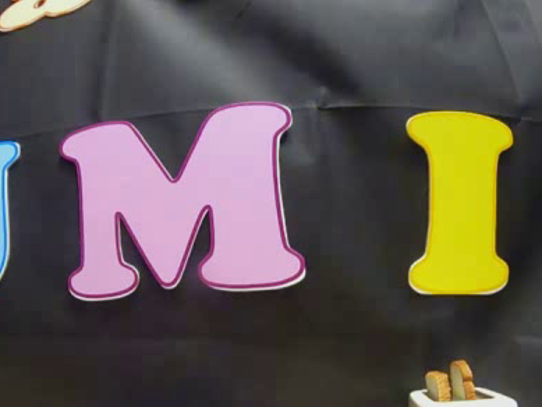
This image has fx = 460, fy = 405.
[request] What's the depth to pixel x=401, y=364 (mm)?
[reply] Roughly 605 mm
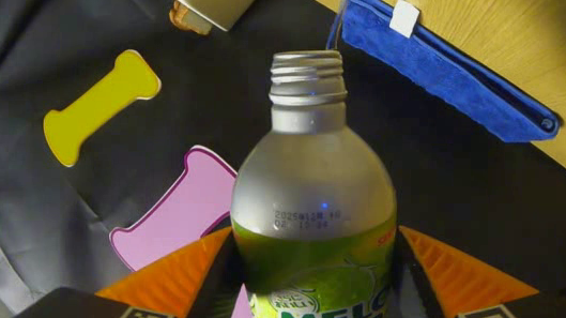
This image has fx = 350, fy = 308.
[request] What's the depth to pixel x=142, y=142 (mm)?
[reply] Roughly 584 mm
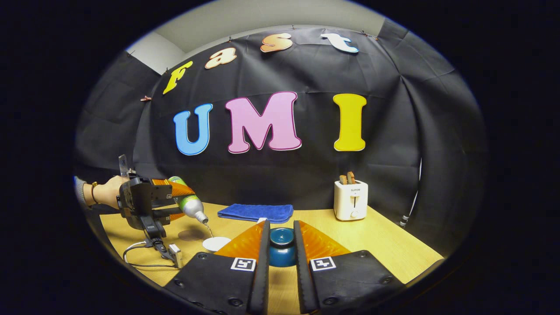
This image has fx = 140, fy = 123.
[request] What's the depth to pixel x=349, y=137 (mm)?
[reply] Roughly 584 mm
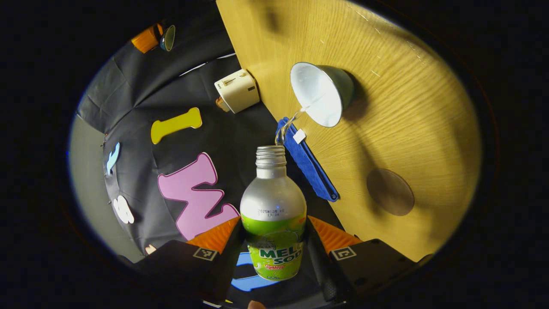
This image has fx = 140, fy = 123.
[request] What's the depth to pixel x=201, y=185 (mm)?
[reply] Roughly 465 mm
